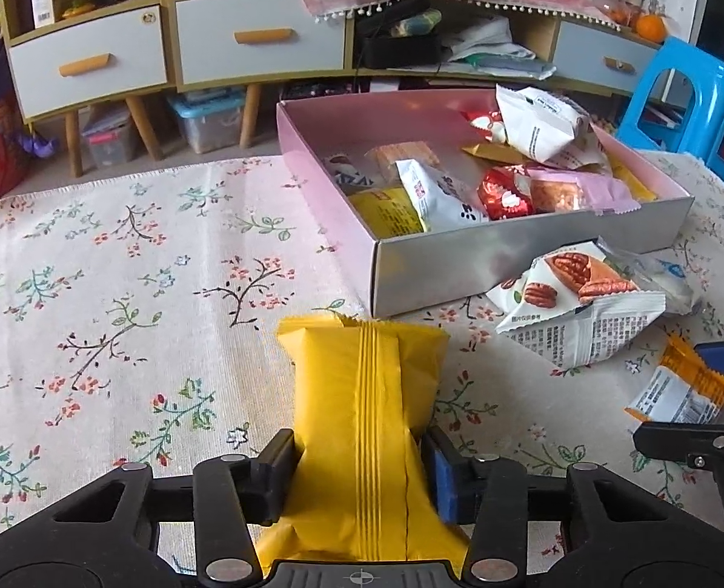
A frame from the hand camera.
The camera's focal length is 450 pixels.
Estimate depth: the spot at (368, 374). 138 mm from the camera.
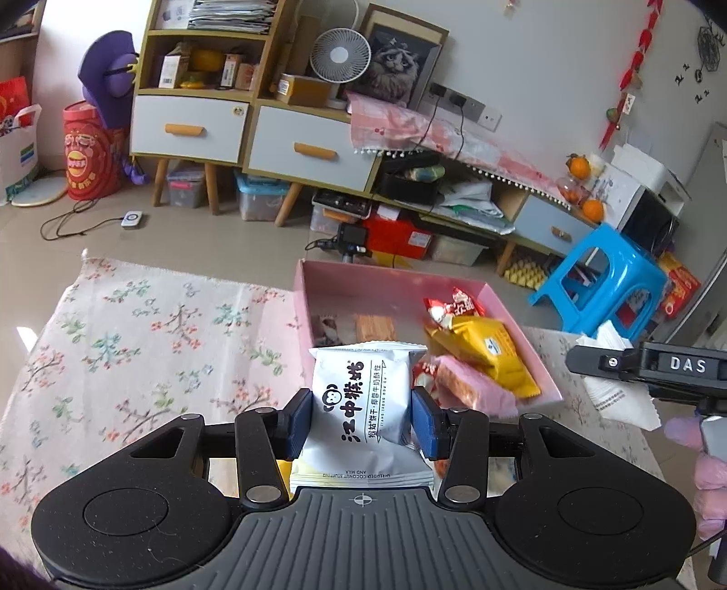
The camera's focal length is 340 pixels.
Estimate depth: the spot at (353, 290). 378 mm from the camera.
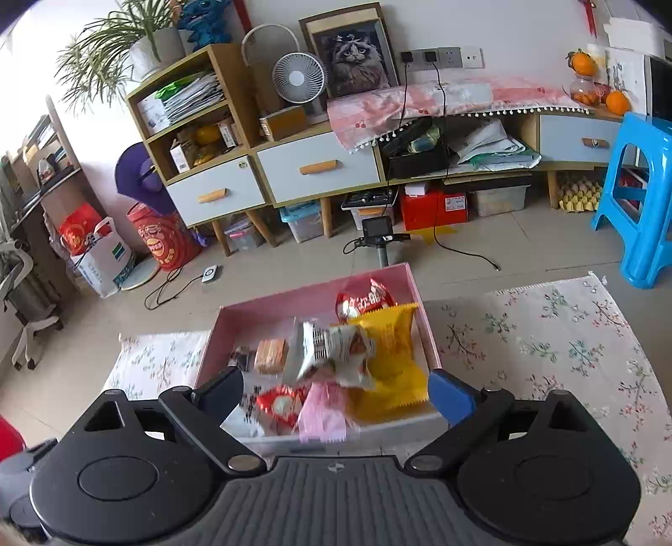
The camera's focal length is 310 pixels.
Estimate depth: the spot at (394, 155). 870 mm from the camera.
